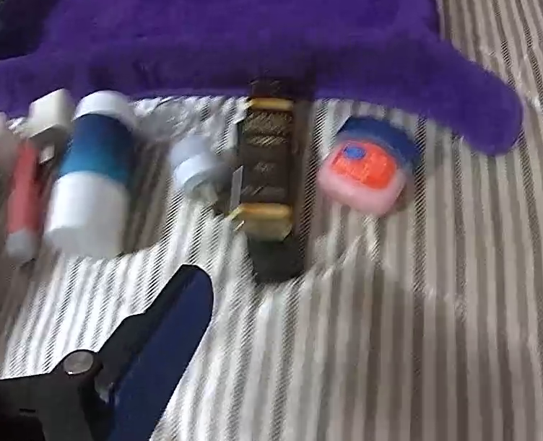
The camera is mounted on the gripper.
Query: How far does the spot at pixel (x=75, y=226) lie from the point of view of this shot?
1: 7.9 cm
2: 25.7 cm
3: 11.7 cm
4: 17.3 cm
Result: 4
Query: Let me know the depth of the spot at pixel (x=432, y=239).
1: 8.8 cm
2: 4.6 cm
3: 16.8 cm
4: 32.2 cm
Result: 3
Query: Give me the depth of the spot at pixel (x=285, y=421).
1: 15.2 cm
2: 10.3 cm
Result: 1
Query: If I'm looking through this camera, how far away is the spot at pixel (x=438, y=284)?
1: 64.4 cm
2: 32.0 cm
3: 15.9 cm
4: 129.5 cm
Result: 3
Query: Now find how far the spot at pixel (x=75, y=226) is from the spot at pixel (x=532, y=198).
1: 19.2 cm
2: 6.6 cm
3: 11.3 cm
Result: 1
